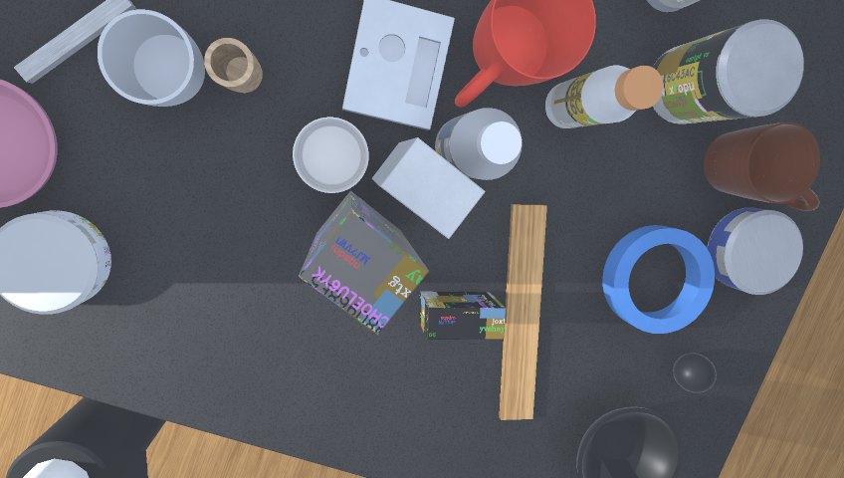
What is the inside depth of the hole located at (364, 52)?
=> 0.004 metres
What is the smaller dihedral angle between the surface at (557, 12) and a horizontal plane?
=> 85°
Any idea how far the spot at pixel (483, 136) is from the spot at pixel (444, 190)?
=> 0.050 metres
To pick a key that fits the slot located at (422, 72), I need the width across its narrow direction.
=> 0.020 metres
